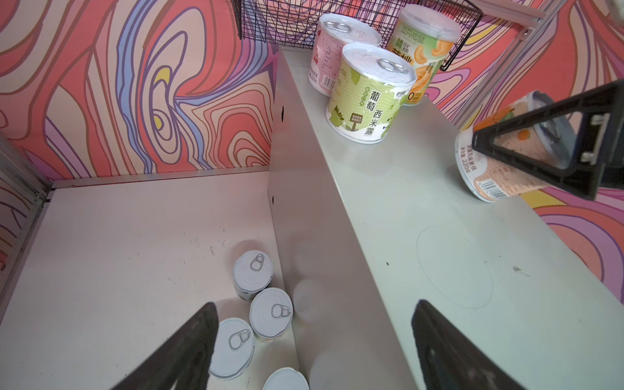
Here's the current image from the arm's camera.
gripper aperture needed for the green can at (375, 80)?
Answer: 2.5 inches
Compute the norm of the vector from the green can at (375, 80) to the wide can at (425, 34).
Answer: 4.7 inches
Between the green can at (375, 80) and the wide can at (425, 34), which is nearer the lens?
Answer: The green can
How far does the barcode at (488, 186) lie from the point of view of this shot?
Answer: 7.9 inches
